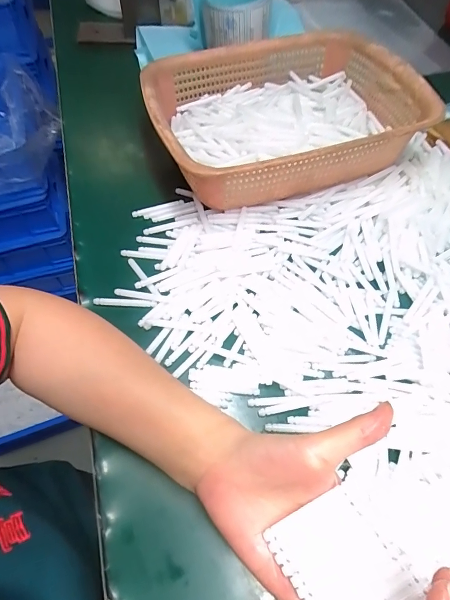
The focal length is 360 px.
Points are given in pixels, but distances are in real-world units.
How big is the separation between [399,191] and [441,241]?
0.230 ft

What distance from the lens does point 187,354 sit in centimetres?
31.8

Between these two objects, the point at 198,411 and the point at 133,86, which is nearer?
the point at 198,411

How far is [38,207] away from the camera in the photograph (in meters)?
0.724

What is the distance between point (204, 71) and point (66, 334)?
0.353m

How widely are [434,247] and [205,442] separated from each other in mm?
306

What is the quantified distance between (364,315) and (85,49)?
0.560 metres

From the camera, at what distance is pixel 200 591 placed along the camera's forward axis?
0.772 feet

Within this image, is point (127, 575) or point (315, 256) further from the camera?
point (315, 256)

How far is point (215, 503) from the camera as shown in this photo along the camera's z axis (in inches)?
8.53

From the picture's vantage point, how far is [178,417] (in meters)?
0.240

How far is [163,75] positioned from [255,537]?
458 millimetres

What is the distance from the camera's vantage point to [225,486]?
215 millimetres

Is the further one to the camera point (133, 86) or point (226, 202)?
point (133, 86)

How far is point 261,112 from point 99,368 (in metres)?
0.342

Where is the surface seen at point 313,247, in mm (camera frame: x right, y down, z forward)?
(93, -55, 380)

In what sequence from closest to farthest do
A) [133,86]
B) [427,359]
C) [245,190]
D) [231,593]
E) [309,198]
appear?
1. [231,593]
2. [427,359]
3. [245,190]
4. [309,198]
5. [133,86]

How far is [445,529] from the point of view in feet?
0.836

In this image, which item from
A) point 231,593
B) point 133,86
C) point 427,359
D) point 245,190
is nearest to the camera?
point 231,593

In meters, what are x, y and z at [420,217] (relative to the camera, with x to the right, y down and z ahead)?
(0.208, -0.088, 0.388)

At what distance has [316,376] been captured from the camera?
312 millimetres

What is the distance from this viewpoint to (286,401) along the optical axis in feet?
0.974

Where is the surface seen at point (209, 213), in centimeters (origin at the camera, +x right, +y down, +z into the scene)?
(-1.7, -9.4, 39.5)
